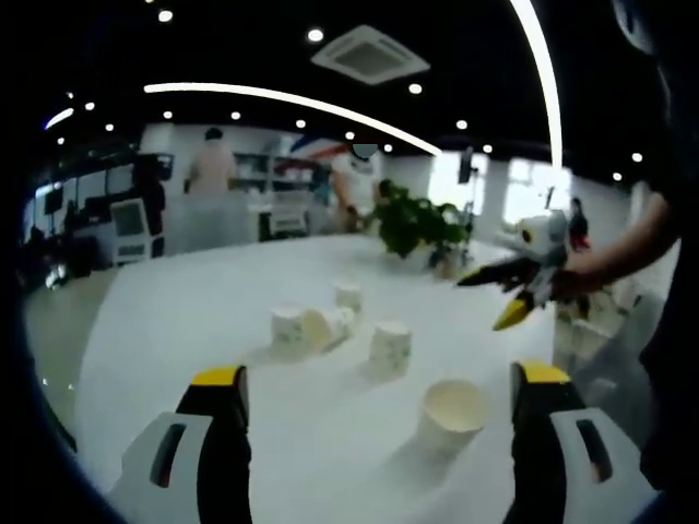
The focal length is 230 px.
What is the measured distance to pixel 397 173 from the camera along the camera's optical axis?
592.9 centimetres

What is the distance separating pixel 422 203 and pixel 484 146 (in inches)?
193.29

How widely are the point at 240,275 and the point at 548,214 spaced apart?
2.558ft

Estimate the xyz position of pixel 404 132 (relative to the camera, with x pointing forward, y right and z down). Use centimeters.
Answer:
(458.1, 68.4, -306.6)

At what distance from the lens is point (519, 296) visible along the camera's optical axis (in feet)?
0.836

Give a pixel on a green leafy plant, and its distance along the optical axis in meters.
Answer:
[421, 221], 0.765 meters

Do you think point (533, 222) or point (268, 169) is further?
point (268, 169)

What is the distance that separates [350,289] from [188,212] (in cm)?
90.8

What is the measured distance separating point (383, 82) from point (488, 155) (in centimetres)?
350.1

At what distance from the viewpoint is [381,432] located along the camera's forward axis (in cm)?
23.9

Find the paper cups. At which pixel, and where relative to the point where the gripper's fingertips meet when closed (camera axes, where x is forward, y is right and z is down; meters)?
[328,325], offset (0.240, -0.072, 0.042)

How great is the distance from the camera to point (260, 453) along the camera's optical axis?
17.7 cm

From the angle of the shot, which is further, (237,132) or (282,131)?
(282,131)

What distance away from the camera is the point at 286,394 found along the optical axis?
0.907 ft

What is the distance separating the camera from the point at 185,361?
26.9 cm

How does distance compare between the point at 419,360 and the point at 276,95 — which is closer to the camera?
the point at 419,360

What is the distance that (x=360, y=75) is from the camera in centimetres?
203.0

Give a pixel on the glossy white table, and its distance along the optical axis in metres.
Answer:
[218,317], 0.417 metres

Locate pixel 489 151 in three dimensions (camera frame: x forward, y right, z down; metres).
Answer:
(4.457, 2.699, -2.745)

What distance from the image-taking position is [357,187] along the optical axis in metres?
1.660
